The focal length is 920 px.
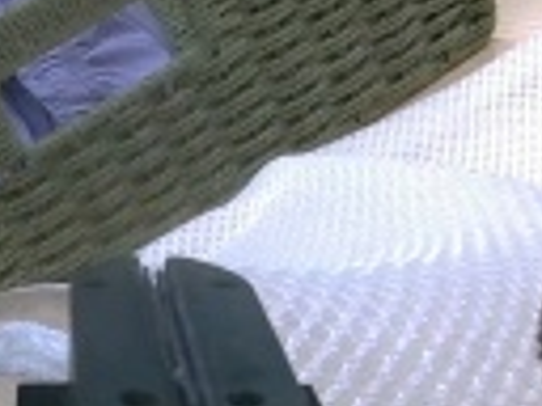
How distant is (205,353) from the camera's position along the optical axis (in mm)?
88

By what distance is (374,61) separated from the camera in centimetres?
40.3

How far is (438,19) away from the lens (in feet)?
1.37

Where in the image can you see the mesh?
(489, 260)

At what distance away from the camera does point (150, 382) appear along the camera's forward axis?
83 millimetres

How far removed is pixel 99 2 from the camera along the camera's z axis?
319mm

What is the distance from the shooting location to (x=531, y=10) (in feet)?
1.52

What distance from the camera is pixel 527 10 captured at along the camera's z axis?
46.3 cm

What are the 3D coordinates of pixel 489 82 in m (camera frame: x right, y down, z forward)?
(0.083, -0.047, 0.399)

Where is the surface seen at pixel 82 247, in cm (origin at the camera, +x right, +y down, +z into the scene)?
(-7.1, 1.7, 34.3)

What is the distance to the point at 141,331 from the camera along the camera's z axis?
0.303 feet
